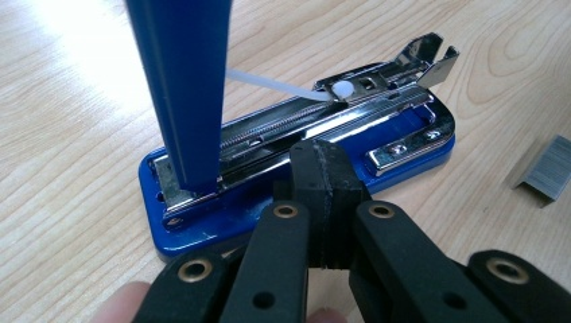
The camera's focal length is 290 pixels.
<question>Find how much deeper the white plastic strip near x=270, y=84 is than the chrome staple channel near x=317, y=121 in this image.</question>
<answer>0.048 m</answer>
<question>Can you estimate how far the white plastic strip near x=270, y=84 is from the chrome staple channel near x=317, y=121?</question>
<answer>0.058 m</answer>
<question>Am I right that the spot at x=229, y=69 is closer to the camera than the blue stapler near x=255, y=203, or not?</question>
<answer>no</answer>
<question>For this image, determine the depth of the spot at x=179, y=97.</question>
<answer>0.066 m</answer>
